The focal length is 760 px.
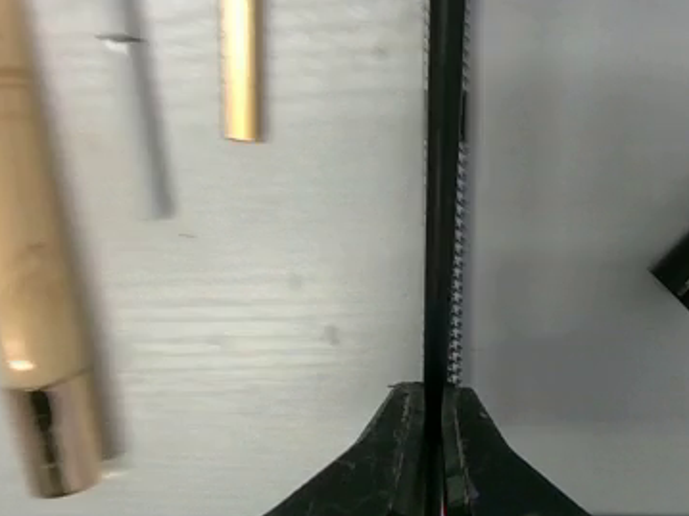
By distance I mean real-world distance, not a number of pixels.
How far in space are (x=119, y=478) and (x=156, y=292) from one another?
5.4cm

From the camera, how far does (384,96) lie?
18.0 centimetres

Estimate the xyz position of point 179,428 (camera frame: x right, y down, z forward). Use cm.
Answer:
(-4.3, 4.5, 20.3)

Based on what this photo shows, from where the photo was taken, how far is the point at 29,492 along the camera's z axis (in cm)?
21.3

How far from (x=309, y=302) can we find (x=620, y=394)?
3.24 inches

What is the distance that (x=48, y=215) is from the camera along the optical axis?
182mm

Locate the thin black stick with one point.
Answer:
(448, 125)

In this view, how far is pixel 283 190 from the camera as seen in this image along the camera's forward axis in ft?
0.61

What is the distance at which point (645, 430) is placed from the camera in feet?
0.61

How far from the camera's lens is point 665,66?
6.65 inches

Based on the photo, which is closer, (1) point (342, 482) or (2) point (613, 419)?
(1) point (342, 482)

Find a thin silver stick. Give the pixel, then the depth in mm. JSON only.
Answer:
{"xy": [131, 50], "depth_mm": 187}

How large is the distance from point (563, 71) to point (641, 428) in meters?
0.09

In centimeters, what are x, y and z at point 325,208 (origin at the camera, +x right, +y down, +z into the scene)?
(-0.4, -1.2, 18.7)

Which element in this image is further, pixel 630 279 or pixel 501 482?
pixel 630 279

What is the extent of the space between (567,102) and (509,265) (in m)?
0.04

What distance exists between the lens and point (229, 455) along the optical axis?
203mm

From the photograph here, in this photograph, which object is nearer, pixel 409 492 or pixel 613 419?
pixel 409 492

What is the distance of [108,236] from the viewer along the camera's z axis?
0.644ft
